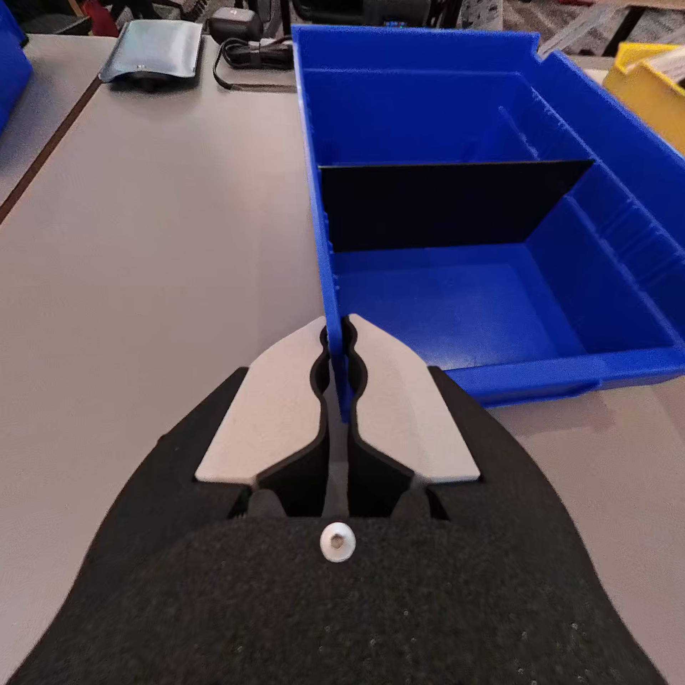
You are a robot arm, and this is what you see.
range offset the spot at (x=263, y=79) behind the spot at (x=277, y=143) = 70 mm.
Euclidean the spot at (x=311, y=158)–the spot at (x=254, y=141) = 231 mm.
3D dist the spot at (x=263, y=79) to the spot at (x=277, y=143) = 159 mm.
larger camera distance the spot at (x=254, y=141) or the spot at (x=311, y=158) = The spot at (x=254, y=141).
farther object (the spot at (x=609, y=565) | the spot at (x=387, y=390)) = The spot at (x=609, y=565).
